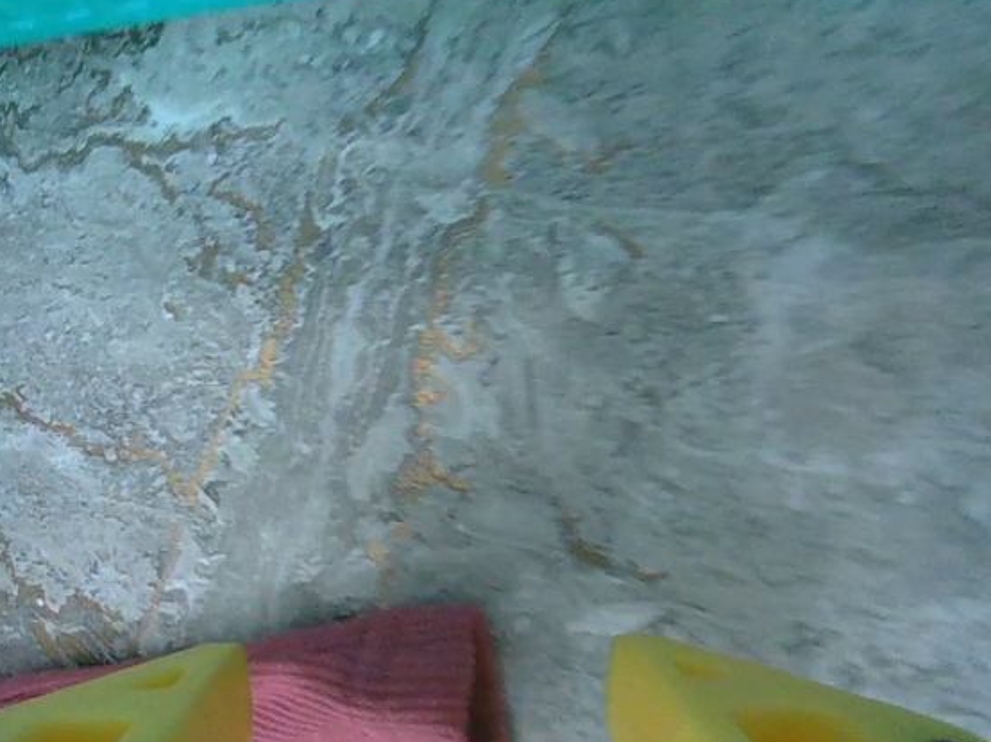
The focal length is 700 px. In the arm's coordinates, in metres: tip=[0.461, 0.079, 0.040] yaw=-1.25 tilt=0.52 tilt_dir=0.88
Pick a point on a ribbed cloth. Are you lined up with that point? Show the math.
Ribbed cloth: at (380, 733)
Where the gripper would land: (446, 649)
Gap right in the image ~ -0.009 m
Gap up in the image ~ -0.012 m
Image right, in the arm's axes = (cos(yaw), sin(yaw)) = (cos(-1.25), sin(-1.25)) = (0.315, -0.949)
Image up, in the arm's axes = (-sin(yaw), cos(yaw)) = (0.949, 0.315)
Move = gap right * image right + gap up * image up = -0.009 * (0.315, -0.949) + (-0.012) * (0.949, 0.315) = (-0.014, 0.005) m
Target = tip + move = (0.461, 0.079) + (-0.014, 0.005) = (0.447, 0.084) m
Distance to move = sqrt((-0.014)**2 + 0.005**2) = 0.015 m
Lined up (within 0.02 m)? 0.015 < 0.02, so yes
